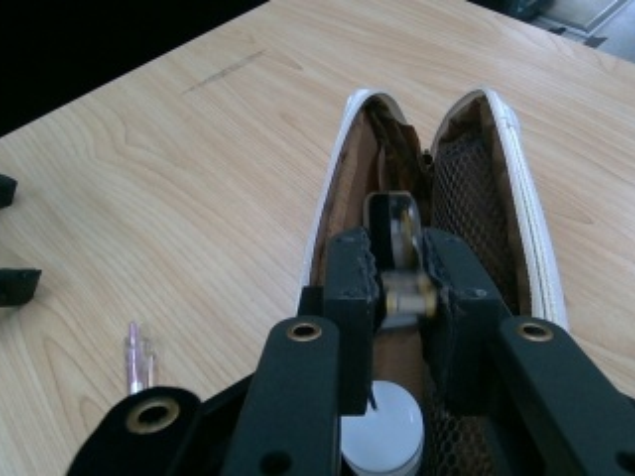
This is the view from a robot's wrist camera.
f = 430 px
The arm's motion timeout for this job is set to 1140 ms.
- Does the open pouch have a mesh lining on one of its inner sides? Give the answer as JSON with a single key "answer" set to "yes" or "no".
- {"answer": "yes"}
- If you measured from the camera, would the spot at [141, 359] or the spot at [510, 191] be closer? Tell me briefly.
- the spot at [510, 191]
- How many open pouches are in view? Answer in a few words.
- Just one
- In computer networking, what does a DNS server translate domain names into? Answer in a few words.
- IP addresses
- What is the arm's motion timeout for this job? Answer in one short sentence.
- The arm's motion timeout is 1140 ms.
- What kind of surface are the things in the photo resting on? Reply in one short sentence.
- They are resting on a light surface with a wood-grain pattern.
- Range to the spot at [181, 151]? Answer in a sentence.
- It's about 35.1 centimetres away.
